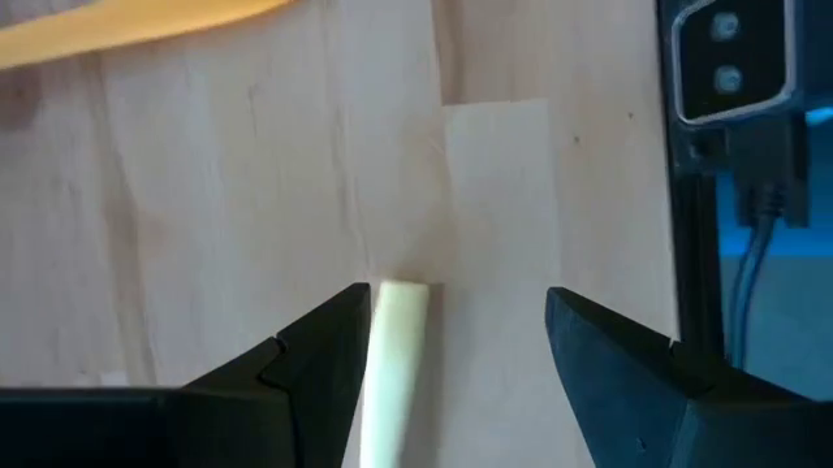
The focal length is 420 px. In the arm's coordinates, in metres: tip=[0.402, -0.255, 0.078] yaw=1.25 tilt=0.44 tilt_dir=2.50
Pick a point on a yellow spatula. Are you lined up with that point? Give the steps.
Yellow spatula: pixel (111, 24)
Where the gripper would land: (423, 294)
Error right in the picture: about -0.111 m
Error up in the picture: about 0.097 m
Picture right, in the arm's axes = (cos(yaw), sin(yaw)) = (cos(1.25), sin(1.25)) = (0.315, 0.949)
Picture up, in the arm's axes = (-sin(yaw), cos(yaw)) = (-0.949, 0.315)
Move = error right * picture right + error up * picture up = -0.111 * (0.315, 0.949) + 0.097 * (-0.949, 0.315) = (-0.127, -0.075) m
Goal = tip + move = (0.402, -0.255) + (-0.127, -0.075) = (0.275, -0.330) m
Distance to move = sqrt((-0.127)^2 + (-0.075)^2) = 0.147 m
Lined up (within 0.02 m)? 0.147 >= 0.02, so no
